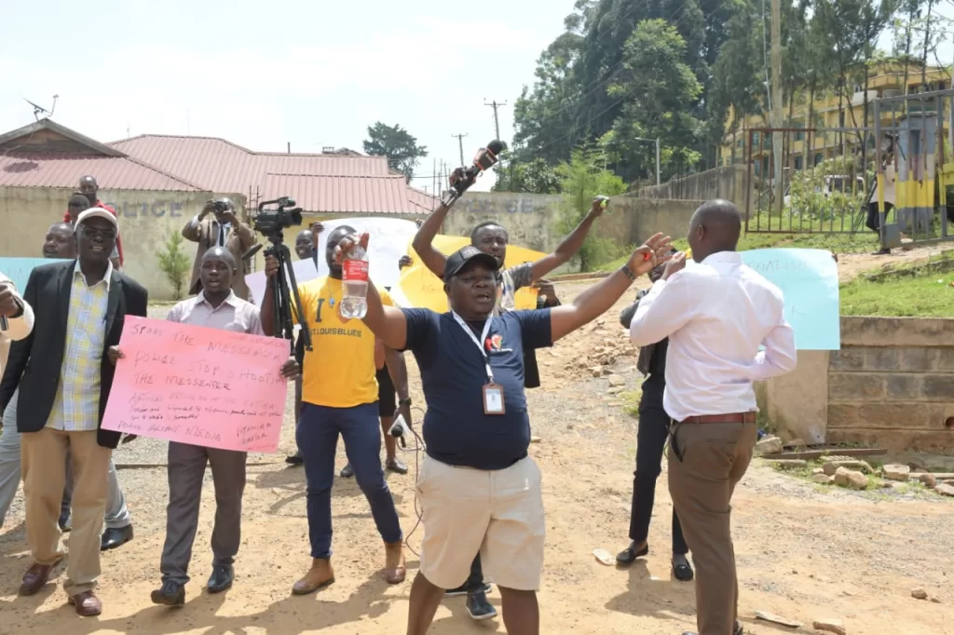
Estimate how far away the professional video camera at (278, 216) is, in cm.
443.4
